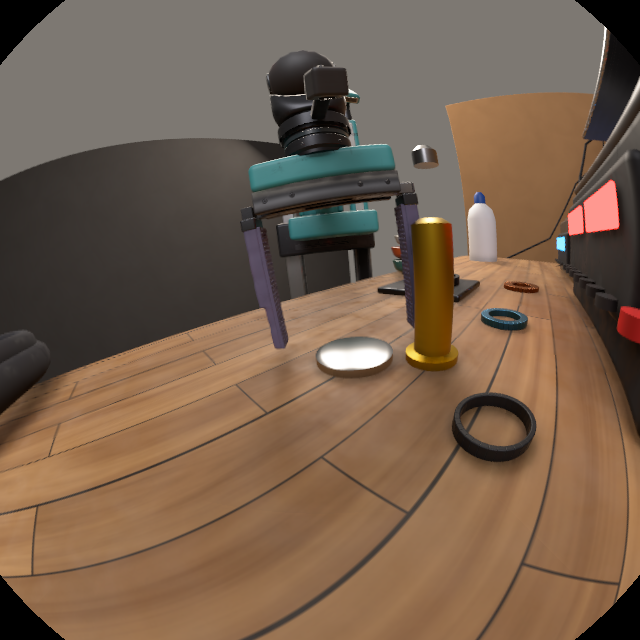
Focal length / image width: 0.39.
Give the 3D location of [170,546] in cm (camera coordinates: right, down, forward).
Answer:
(-6.9, 10.5, 6.4)

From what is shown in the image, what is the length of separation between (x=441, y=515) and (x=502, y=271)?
865mm

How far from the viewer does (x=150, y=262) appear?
2.185 m

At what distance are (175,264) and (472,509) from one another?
294.5 cm

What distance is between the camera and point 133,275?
2.079 meters

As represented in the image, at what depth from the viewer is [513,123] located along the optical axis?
1.102m

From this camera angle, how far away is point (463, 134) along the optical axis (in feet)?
4.865

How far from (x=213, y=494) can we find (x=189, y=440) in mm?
54

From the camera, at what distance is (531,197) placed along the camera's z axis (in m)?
1.276

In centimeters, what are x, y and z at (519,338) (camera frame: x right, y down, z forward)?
(23.1, 2.1, 22.0)

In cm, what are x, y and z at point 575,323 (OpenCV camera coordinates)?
(37.0, 0.5, 21.9)

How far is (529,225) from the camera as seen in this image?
137.5 centimetres

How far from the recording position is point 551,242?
1.267 meters

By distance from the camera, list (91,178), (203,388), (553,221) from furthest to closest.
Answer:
(91,178)
(553,221)
(203,388)

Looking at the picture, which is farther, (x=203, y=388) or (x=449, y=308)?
(x=203, y=388)

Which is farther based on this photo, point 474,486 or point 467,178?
point 467,178

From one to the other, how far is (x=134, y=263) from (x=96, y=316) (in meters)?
0.714

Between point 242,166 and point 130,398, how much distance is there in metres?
3.309

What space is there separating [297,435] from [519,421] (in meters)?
0.148

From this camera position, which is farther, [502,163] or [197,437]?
[502,163]

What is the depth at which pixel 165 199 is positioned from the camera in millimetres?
2142

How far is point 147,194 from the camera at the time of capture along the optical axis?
1987 millimetres

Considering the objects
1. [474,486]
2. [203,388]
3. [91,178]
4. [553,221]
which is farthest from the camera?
[91,178]
